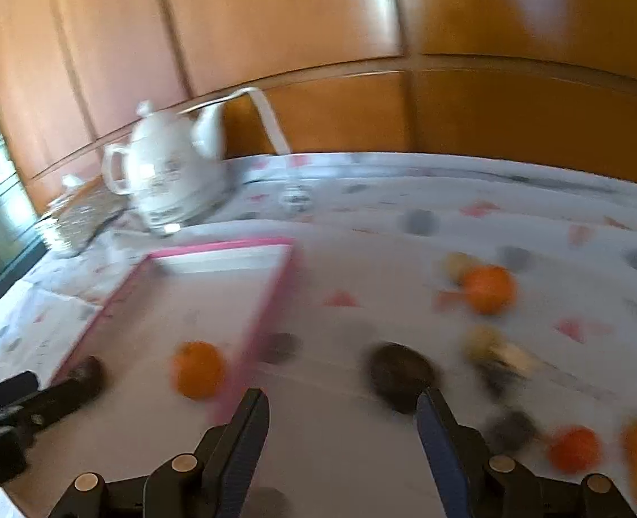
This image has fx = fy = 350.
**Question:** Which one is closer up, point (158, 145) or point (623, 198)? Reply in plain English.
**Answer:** Between point (158, 145) and point (623, 198), the one more in the foreground is point (623, 198).

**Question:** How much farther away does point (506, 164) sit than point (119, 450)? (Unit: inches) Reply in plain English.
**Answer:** Subtracting the depth of point (119, 450) from that of point (506, 164) gives 7.8 in.

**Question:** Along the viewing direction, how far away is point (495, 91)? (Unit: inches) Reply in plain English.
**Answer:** The picture puts point (495, 91) at a depth of 14.2 in.

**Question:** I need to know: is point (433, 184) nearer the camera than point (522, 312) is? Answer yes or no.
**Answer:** No

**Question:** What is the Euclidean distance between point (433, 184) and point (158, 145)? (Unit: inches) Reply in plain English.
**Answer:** The distance from point (433, 184) to point (158, 145) is 14.5 in.

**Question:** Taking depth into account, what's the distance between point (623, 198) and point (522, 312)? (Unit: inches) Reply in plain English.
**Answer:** Taking depth into account, point (623, 198) and point (522, 312) are 10.7 in apart.

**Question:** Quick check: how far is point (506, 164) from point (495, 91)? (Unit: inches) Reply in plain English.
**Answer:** The 3D distance between point (506, 164) and point (495, 91) comes to 3.8 in.

